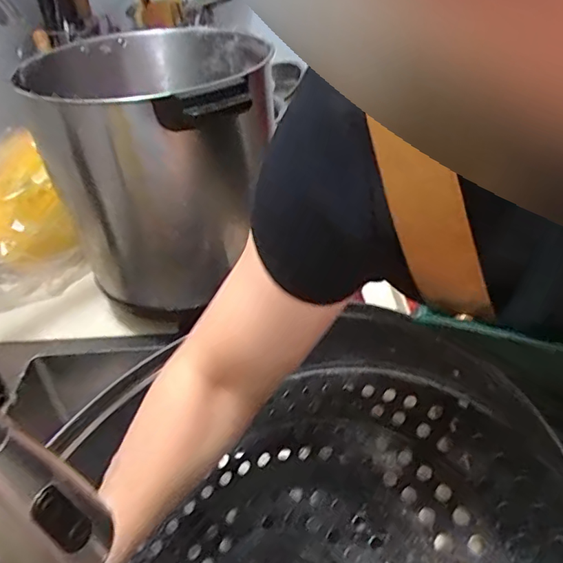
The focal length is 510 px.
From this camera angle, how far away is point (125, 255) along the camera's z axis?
0.569m

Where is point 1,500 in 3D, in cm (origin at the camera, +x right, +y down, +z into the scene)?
(-11.5, 9.0, 21.0)

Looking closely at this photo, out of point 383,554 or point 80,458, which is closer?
point 383,554

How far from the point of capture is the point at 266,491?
491 mm

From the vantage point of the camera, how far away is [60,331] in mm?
705

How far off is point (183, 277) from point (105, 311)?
0.244 m

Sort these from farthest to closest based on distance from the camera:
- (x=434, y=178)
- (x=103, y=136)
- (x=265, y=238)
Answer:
(x=103, y=136)
(x=265, y=238)
(x=434, y=178)

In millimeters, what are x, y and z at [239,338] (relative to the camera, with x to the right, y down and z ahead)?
(-29, 40, 360)

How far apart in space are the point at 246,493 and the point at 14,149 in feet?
1.684

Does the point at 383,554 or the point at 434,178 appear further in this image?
the point at 383,554

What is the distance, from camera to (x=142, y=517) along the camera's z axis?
0.380 m

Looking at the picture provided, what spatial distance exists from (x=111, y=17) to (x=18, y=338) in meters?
0.709

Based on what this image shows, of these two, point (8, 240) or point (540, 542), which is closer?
point (540, 542)

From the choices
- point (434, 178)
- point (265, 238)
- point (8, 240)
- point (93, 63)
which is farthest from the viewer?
point (8, 240)

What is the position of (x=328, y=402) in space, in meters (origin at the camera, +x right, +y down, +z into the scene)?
(0.049, 0.126, 0.533)

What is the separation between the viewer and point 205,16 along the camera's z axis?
109.7cm

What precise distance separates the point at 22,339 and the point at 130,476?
360mm

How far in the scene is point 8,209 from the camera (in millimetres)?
624

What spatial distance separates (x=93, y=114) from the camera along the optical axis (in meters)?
0.472

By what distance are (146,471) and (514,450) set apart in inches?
11.17

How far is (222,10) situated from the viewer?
1041mm

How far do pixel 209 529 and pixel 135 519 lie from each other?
129 millimetres

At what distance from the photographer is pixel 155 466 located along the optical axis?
15.10 inches
